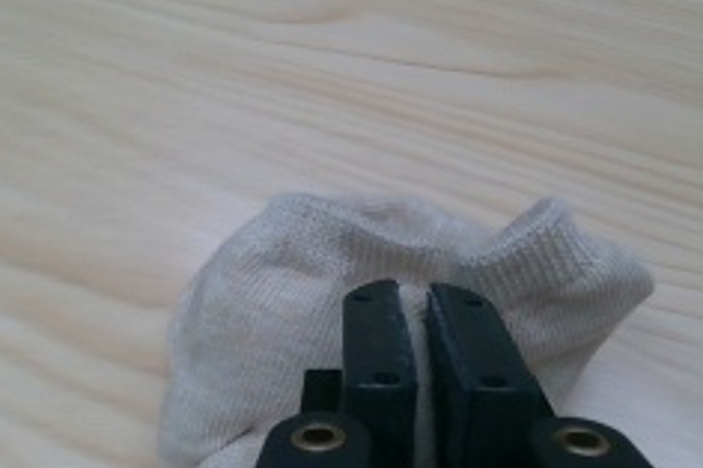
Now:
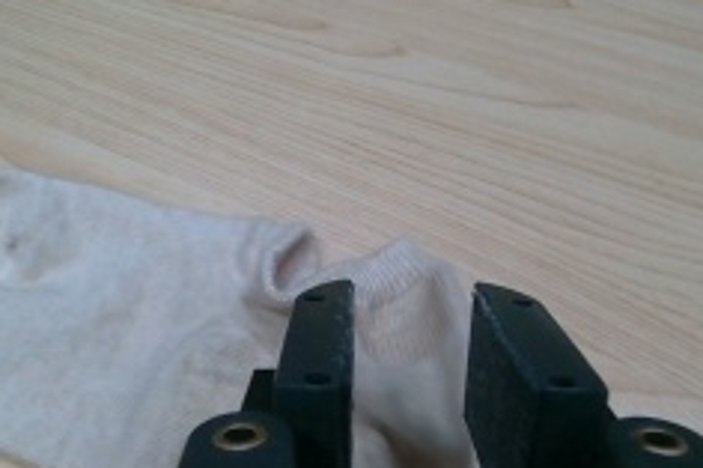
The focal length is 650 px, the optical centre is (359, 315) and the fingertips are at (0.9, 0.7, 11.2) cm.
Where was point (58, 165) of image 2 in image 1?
out of view
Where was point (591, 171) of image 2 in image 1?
[576, 167]
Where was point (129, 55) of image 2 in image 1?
[15, 43]
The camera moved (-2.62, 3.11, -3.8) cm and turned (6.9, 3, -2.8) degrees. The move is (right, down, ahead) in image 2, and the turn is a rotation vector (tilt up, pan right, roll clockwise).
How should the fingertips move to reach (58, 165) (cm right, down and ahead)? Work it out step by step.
Match in image 1: out of view, so can't triangulate
Depth ≈ 20.1 cm
Right of the camera = (x − centre x) × depth / focal length = (58 − 359) × 20.1 / 650 = -9.3 cm
Down from the camera = (y − centre y) × depth / focal length = (165 − 315) × 20.1 / 650 = -4.6 cm
Offset = (right, down, depth) − fingertips = (-9.3, -4.6, 20.1) − (0.9, 0.7, 11.2) = (-10.2, -5.3, 8.9) cm
Would closing now pinch that exact spot? no
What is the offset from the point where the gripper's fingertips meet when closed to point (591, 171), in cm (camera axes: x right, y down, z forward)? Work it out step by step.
Match in image 1: (576, 167)
Lens distortion: small
With the camera's turn undone = (576, 167) rotated by (-6.9, -3, 2.8) degrees = (540, 259)
Disparity in y = 259 − 171 = 88 px
Pixels from centre = 259 − 315 = -56 px
Depth = (focal length × move down − pixels from centre × move ahead) / disparity = (650 × 3.11 − (-56) × (-3.8)) / 88 = (2021.5 − 212.8) / 88 = 1808.7 / 88 = 20.6 cm
Right of the camera = (x − centre x) × depth / focal length = (591 − 359) × 20.6 / 650 = 7.4 cm
Down from the camera = (y − centre y) × depth / focal length = (171 − 315) × 20.6 / 650 = -4.6 cm
Offset = (right, down, depth) − fingertips = (7.4, -4.6, 20.6) − (0.9, 0.7, 11.2) = (6.5, -5.3, 9.4) cm
Would closing now pinch that exact spot? no
